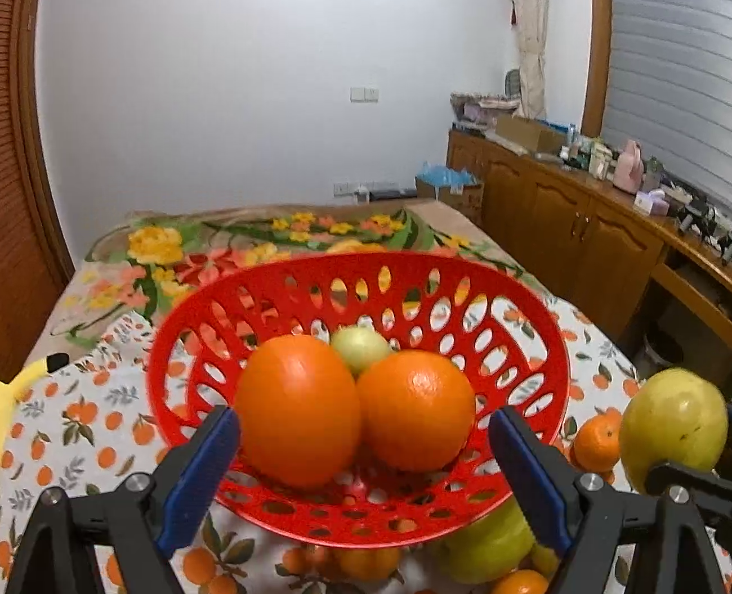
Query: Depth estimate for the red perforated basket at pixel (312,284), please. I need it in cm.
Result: approx. 29.3 centimetres
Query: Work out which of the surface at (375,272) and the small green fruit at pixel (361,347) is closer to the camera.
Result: the small green fruit at pixel (361,347)
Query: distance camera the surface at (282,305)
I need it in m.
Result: approx. 0.280 metres
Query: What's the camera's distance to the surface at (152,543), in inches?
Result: approx. 1.8 inches
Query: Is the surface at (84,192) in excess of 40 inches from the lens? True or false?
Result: true
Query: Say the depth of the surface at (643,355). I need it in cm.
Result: approx. 114.6 centimetres
